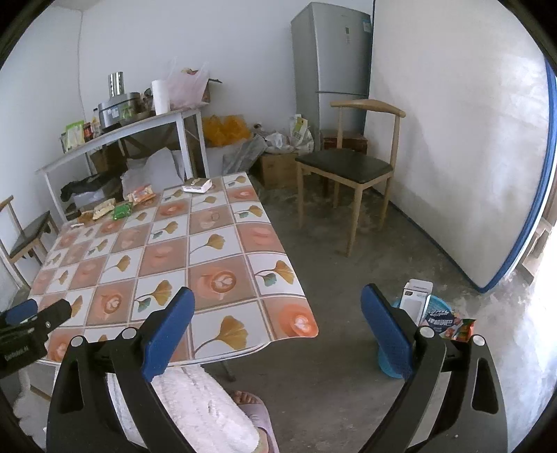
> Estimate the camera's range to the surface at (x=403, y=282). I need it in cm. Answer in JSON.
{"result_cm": 83.5}
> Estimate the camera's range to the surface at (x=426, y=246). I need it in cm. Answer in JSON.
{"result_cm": 100.6}
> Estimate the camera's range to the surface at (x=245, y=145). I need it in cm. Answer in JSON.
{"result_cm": 152.9}
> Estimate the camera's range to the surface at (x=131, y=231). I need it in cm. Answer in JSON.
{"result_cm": 44.1}
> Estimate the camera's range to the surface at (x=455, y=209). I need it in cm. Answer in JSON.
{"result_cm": 83.6}
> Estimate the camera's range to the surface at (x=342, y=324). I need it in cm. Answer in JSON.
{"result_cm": 70.8}
